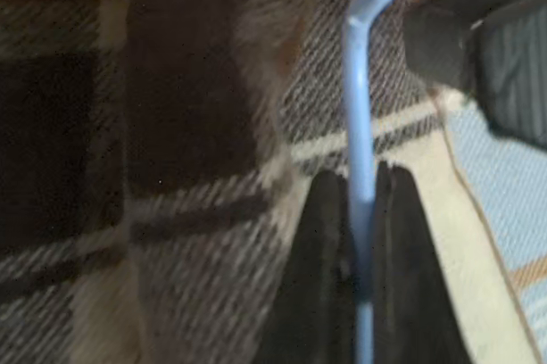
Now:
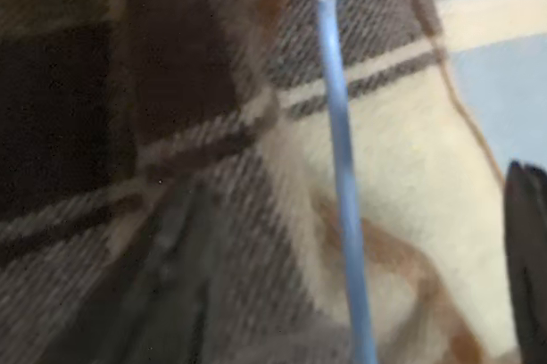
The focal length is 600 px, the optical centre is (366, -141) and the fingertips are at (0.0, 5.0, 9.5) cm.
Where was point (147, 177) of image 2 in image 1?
[132, 234]
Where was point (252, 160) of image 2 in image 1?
[266, 228]
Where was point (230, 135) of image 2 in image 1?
[245, 199]
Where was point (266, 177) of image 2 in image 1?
[279, 249]
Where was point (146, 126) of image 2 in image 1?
[141, 177]
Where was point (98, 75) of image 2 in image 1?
[81, 110]
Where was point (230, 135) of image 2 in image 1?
[245, 199]
